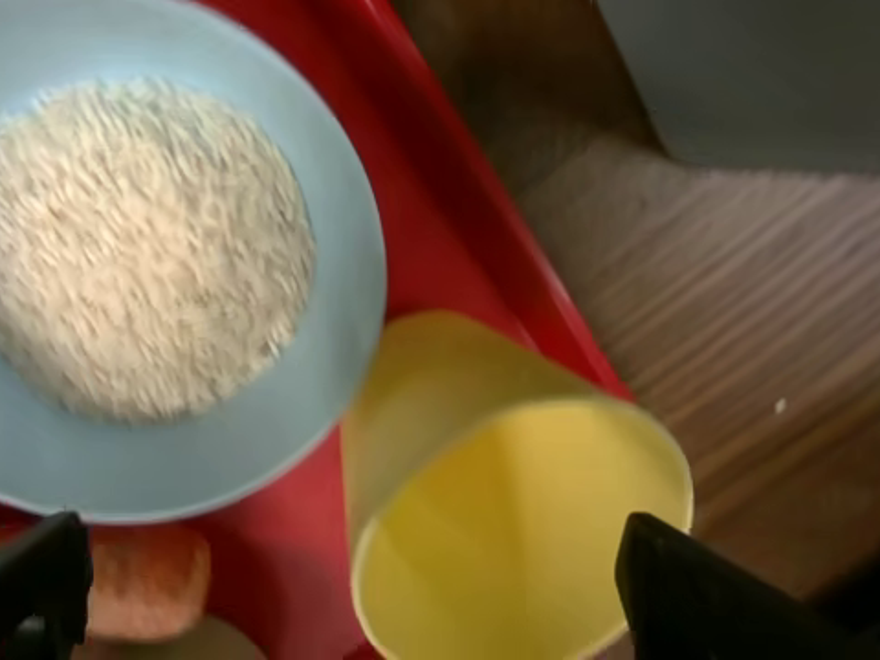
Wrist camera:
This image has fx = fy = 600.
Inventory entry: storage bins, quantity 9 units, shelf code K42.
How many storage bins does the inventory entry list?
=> The entry lists 9 units.
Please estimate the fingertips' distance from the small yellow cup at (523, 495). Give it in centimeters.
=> approx 10.0 cm
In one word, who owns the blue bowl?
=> Unknown; the photo can't tell.
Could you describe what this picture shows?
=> A pale blue dish of white rice-like grains and a tipped yellow cup sit on a red tray on a wooden table, with dark gripper fingers at the bottom edges.
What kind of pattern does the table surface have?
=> Brown wood grain with streaks
